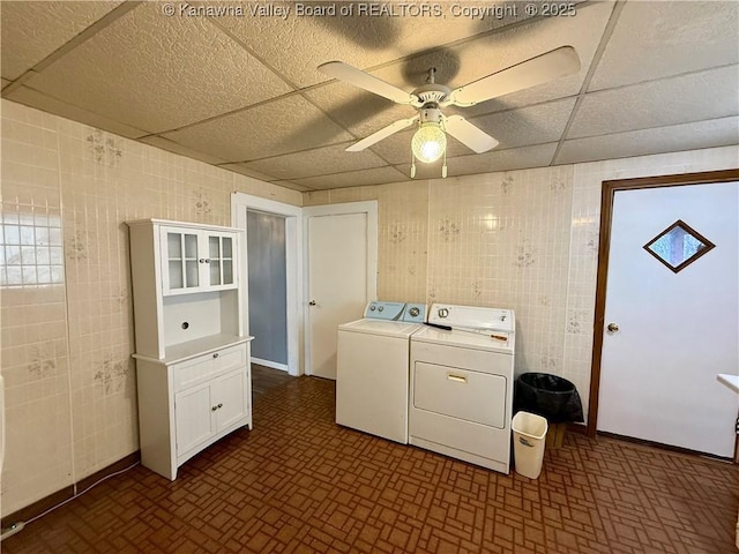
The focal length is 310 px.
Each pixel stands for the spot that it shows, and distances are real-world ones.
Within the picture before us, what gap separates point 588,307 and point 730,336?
801 mm

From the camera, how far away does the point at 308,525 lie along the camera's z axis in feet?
5.28

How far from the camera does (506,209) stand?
2.61 m

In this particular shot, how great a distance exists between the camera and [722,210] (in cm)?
204

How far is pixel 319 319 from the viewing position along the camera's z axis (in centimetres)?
352

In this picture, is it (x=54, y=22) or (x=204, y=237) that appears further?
(x=204, y=237)

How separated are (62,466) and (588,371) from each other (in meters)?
3.53

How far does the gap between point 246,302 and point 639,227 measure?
10.3 feet

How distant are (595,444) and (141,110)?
3655 mm

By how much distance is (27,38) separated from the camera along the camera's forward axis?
1.06m

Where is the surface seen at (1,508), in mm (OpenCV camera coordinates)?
(-1817, 1144, 1514)

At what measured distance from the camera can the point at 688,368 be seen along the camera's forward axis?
2156mm

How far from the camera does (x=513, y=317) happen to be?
8.14ft

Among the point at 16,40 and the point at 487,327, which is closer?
the point at 16,40

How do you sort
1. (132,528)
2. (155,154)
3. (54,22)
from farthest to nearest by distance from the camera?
(155,154), (132,528), (54,22)

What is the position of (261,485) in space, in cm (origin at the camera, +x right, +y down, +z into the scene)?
(-67, 128, 189)

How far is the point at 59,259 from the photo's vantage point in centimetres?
167

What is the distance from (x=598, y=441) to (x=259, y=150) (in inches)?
131

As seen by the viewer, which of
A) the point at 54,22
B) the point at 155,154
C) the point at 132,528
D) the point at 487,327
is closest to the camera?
the point at 54,22

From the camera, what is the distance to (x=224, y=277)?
2.35 m

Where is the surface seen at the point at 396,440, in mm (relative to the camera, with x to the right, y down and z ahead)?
(207, 1246, 2336)

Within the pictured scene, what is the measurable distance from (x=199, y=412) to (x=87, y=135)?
1.81 m
